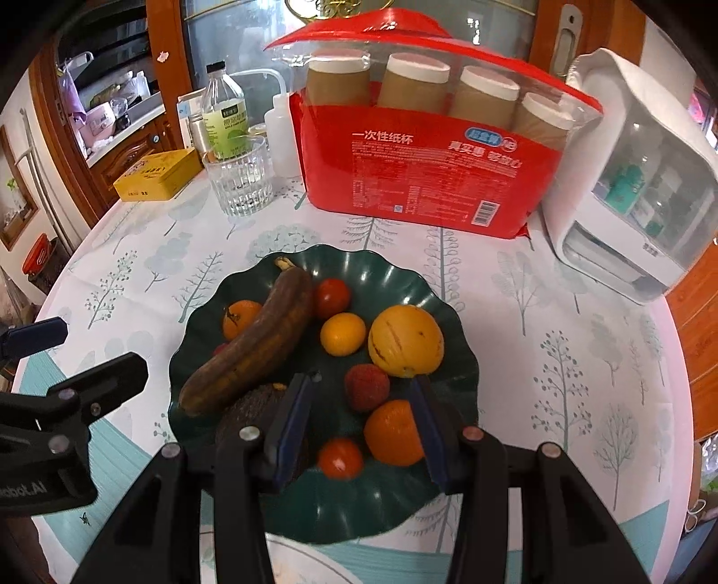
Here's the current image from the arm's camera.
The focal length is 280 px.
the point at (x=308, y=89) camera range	0.183 m
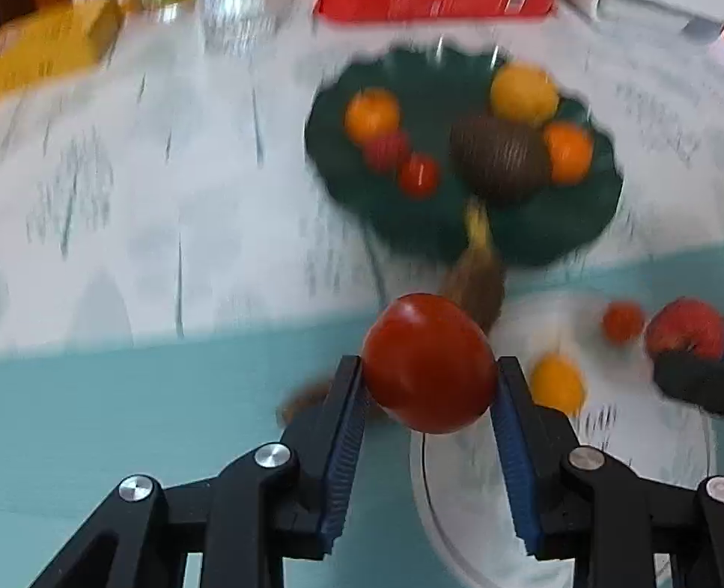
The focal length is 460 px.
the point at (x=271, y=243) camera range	0.298 m
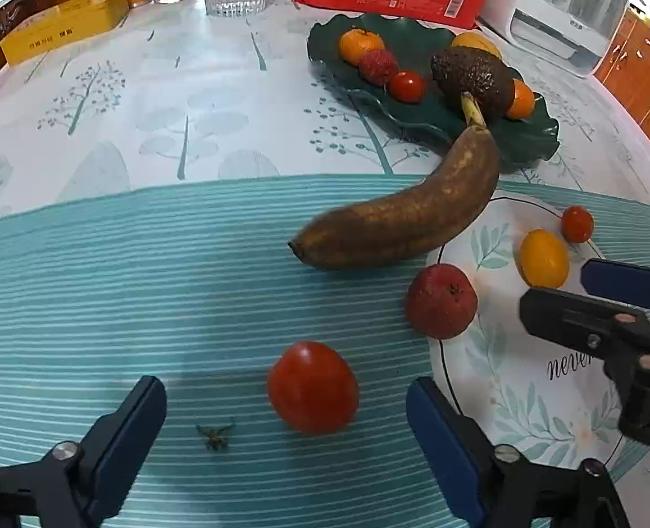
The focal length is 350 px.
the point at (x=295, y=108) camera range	0.235 m
